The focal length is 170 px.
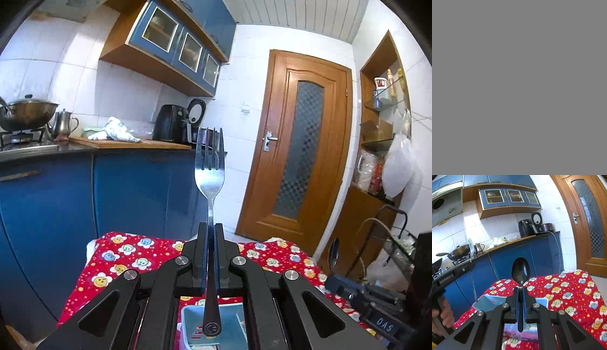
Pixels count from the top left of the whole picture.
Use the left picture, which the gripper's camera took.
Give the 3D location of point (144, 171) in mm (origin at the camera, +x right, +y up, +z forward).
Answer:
(-306, 61, 712)

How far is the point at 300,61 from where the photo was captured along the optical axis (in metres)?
1.105

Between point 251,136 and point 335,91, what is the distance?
0.974 meters

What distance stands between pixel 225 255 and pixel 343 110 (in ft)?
5.502

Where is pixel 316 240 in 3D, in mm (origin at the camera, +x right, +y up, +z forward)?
(1014, -548, 1327)

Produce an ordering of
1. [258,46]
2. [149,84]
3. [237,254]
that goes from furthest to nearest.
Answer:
[258,46], [149,84], [237,254]

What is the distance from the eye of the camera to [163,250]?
0.369 metres

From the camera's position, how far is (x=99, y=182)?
1.660ft

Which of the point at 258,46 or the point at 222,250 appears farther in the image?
the point at 258,46

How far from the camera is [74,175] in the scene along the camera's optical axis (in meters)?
0.401

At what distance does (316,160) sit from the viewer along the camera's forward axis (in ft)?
4.103

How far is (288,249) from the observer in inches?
18.06

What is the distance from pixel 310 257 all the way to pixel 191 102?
1.878 m

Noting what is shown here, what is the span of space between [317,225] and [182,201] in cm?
123.7

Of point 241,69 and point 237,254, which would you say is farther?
point 241,69

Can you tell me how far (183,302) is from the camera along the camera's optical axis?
0.234 meters

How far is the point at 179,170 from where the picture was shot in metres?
0.984

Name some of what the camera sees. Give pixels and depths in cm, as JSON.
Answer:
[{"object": "pale blue plastic utensil box", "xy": [189, 318], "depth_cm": 13.1}, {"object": "silver metal fork", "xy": [210, 185], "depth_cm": 12.9}, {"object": "blue base cabinets", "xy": [135, 194], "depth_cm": 69.6}, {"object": "red flower-print cloth", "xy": [129, 258], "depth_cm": 30.8}]
